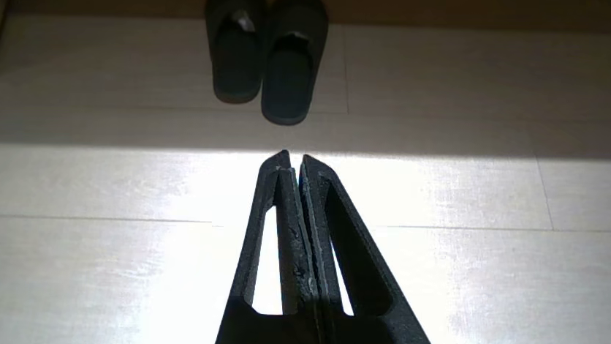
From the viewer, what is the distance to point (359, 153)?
2.538ft

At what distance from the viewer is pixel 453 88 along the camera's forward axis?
33.31 inches

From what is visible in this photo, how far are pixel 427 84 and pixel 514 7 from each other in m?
0.26

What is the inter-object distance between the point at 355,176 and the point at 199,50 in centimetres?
34.8

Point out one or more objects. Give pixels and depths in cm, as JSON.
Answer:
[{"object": "slippers", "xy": [265, 45], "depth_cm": 81.7}]

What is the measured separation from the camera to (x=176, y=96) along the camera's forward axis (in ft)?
2.54

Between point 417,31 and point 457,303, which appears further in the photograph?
point 417,31

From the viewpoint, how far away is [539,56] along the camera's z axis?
89.6cm

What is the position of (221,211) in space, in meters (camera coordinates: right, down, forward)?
(-0.130, 0.059, 0.703)

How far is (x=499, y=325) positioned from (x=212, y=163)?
482mm

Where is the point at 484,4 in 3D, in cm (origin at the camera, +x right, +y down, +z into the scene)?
(33.6, -31.6, 93.4)

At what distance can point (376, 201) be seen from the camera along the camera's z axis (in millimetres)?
741

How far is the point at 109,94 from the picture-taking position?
2.494 feet

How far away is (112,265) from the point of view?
64.9cm

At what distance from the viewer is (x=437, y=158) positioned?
0.79 meters

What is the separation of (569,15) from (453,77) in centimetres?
29.0

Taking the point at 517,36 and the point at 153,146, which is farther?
the point at 517,36
